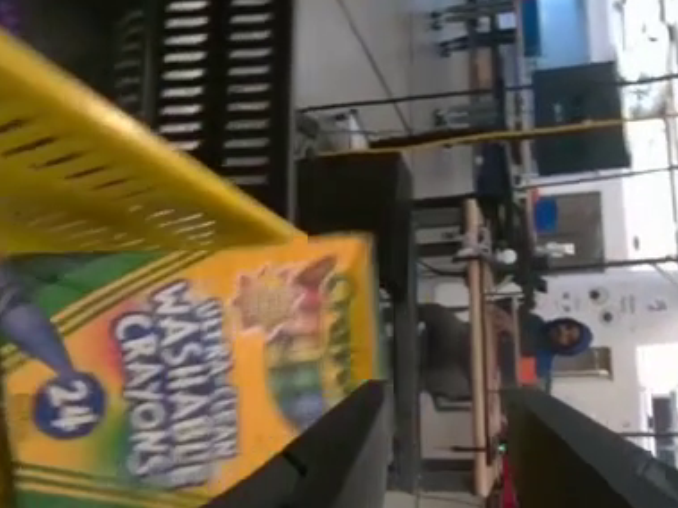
[request] What's the left-right separation from the fingertips to the yellow-and-green crayon box at (176,389)?
[reply] Left: 6.9 cm
[request] How far ahead of the fingertips, along the gripper's axis, is the yellow-and-green crayon box at (176,389)?
[reply] Approx. 3.6 cm
